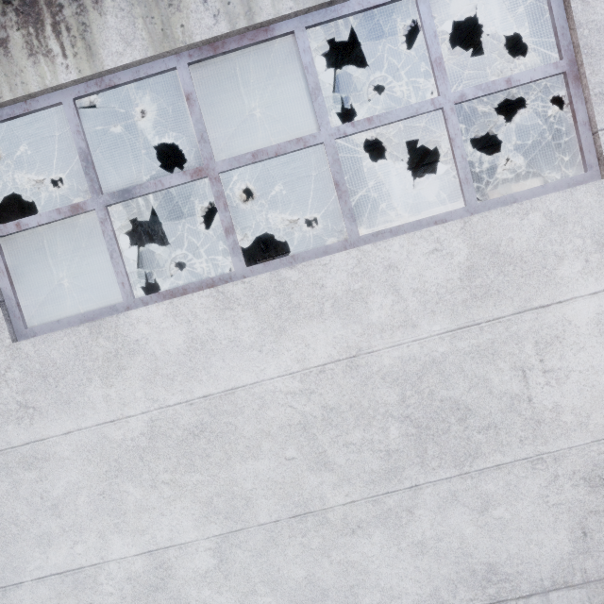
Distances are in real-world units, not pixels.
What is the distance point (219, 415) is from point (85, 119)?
513 centimetres

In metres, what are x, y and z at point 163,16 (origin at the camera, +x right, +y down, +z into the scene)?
(-1.21, -2.49, 2.64)

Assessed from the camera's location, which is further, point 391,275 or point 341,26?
point 341,26

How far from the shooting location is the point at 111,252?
2.83 metres

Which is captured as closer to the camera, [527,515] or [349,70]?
[527,515]

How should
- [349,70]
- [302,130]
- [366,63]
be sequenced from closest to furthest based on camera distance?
1. [366,63]
2. [349,70]
3. [302,130]

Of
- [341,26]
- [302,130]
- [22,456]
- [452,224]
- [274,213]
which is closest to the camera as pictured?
[452,224]

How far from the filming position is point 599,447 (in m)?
2.78

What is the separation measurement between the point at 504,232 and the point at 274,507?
331cm

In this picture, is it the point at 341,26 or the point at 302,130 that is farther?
the point at 302,130

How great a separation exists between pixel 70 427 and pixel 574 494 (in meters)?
4.78

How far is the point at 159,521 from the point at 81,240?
533 centimetres

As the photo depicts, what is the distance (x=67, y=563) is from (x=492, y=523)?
4.12 metres

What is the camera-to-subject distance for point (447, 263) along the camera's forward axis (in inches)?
107

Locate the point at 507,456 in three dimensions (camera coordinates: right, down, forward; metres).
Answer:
(1.91, 1.43, 2.80)

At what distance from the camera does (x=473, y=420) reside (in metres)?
2.79

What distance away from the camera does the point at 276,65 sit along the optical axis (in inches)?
187

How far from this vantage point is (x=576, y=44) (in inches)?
103

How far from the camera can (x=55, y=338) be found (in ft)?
9.28

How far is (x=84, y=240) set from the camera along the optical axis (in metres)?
5.96

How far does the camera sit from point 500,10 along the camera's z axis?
200 inches

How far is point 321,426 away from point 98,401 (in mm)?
2116

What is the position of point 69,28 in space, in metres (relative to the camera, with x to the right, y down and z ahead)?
(-2.05, -2.41, 2.66)
